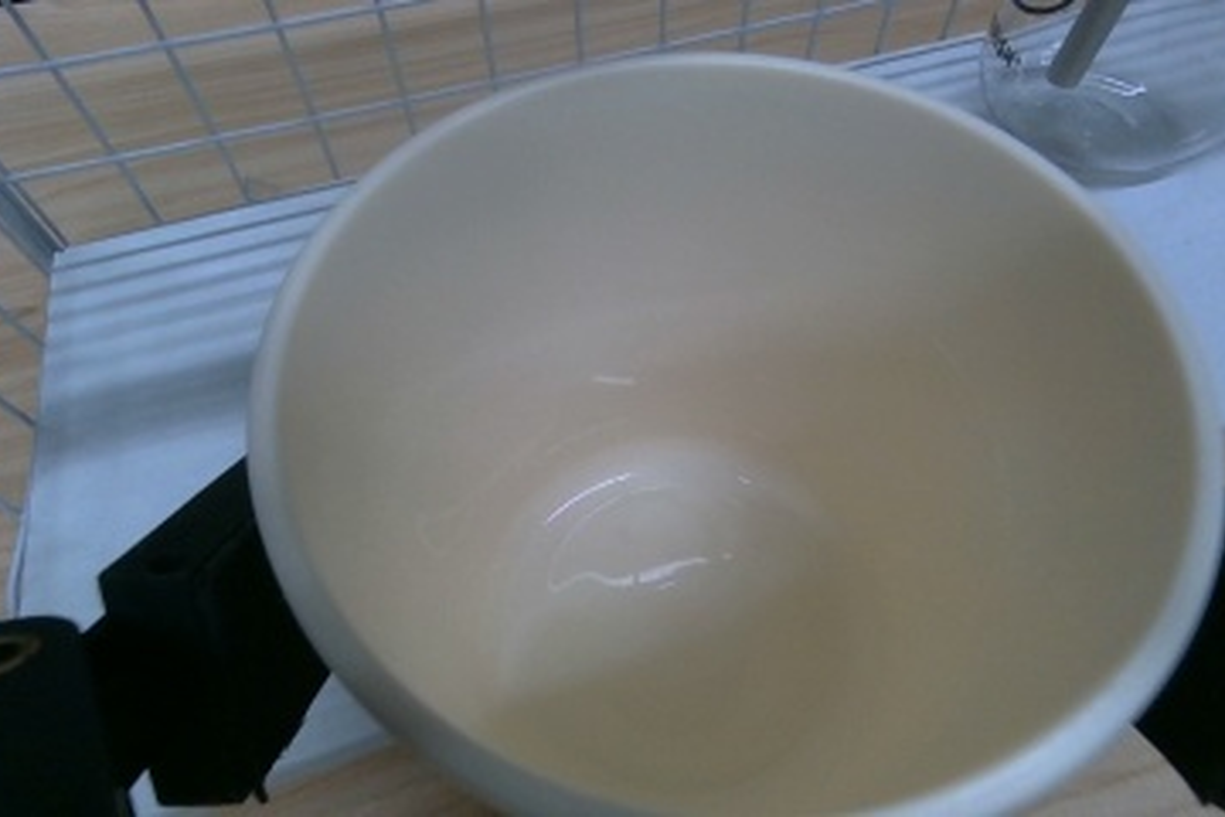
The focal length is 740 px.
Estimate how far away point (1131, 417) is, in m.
0.072
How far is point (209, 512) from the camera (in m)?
0.070
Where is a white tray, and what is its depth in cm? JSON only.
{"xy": [134, 365], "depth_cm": 17.8}
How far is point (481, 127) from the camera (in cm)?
8.3
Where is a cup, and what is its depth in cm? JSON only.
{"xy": [729, 461], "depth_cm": 12.5}
